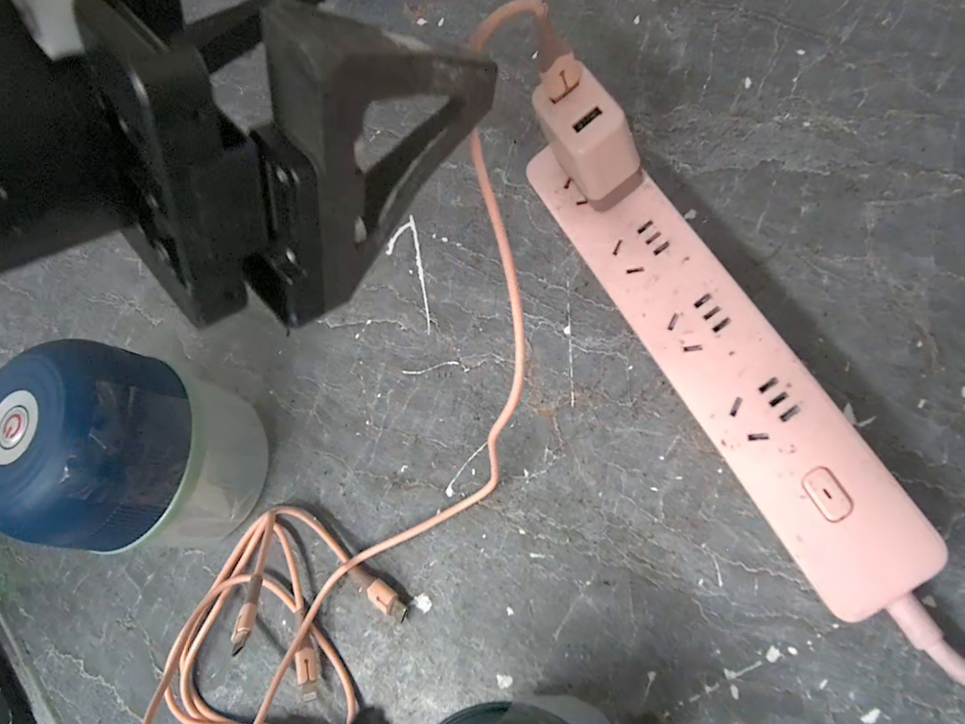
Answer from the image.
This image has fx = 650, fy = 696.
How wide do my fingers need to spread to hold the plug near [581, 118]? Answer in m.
about 0.031 m
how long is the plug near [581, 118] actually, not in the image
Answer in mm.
about 59 mm
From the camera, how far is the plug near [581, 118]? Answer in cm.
about 25.7 cm
